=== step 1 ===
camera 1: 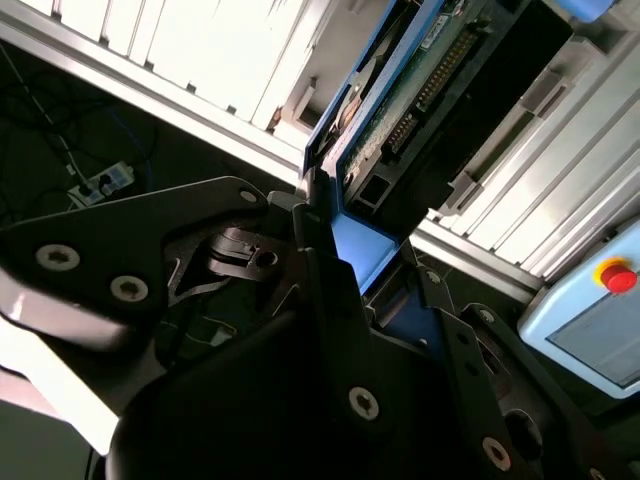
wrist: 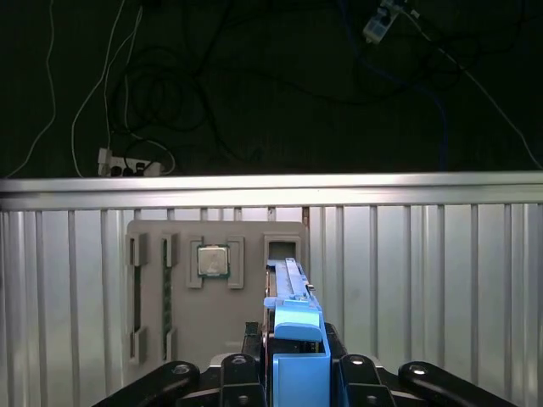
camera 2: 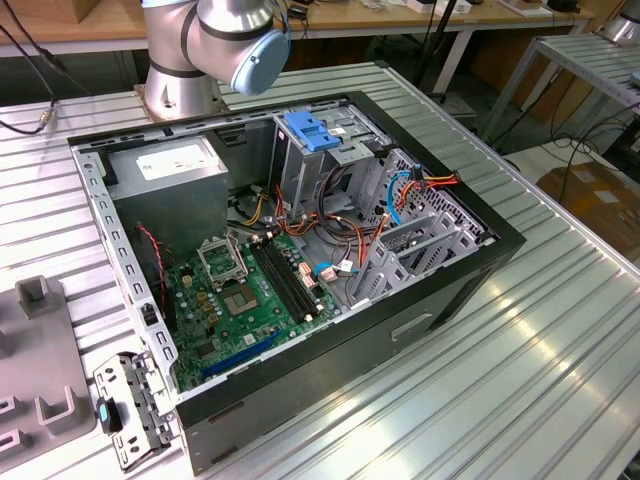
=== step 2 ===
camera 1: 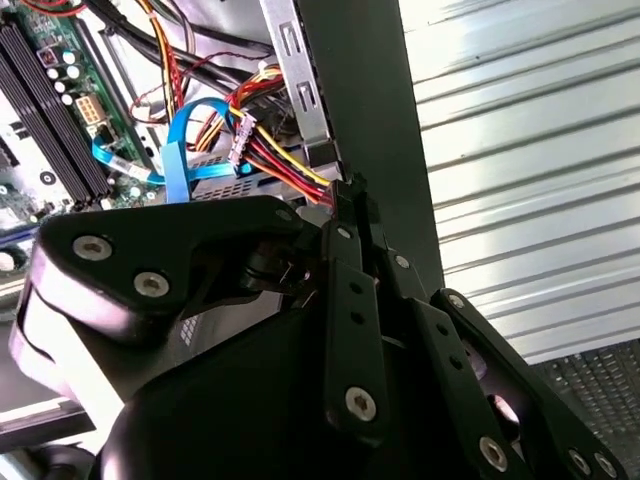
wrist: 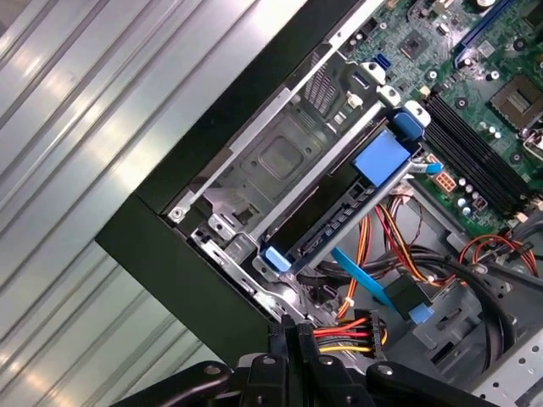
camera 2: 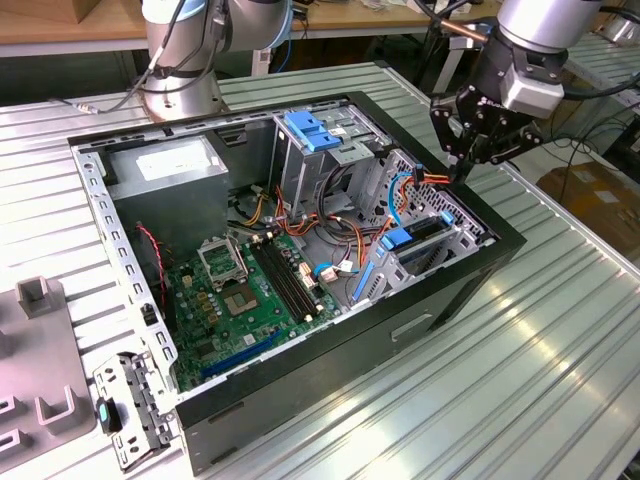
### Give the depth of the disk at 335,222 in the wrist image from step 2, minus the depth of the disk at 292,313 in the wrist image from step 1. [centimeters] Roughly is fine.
6 centimeters

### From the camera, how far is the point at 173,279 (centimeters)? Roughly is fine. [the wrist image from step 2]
18 centimeters

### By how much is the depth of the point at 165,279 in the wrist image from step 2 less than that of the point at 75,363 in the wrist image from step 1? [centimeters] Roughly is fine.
22 centimeters

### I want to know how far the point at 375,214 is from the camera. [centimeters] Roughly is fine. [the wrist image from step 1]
40 centimeters

